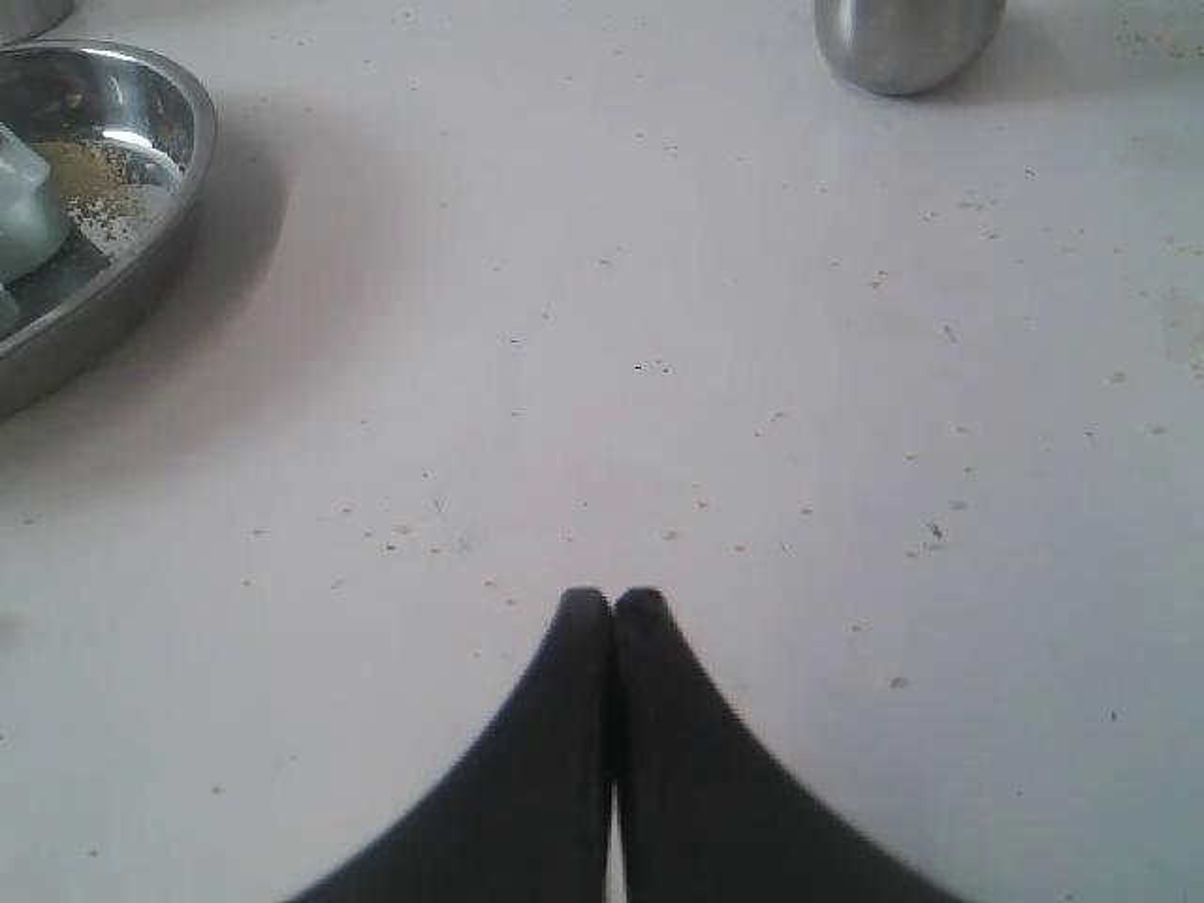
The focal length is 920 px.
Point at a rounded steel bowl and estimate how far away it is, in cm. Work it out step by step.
Position in the image: (896, 47)
Endpoints: (821, 47), (984, 47)
Size in the image = 984 - 821 = 163 px
Physical size ≈ 6.6 cm
Distance from the camera = focal length · physical size / size in the image = 920 · 6.6 / 163 = 37.3 cm
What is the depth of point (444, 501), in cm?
27.9
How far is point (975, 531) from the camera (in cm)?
25.6
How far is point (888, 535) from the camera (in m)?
0.258
